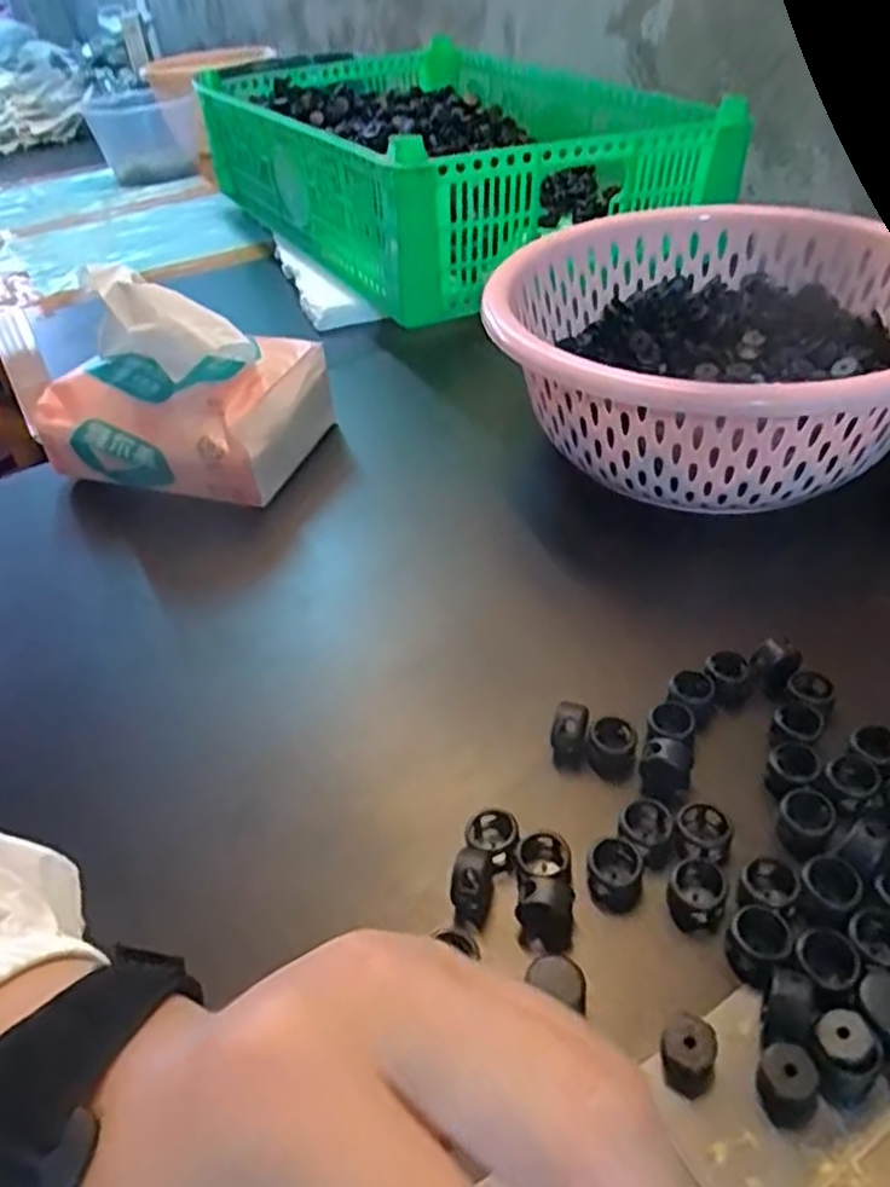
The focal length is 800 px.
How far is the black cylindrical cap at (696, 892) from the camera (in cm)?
24.4
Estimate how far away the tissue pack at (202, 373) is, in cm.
44.2
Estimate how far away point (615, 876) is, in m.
0.242
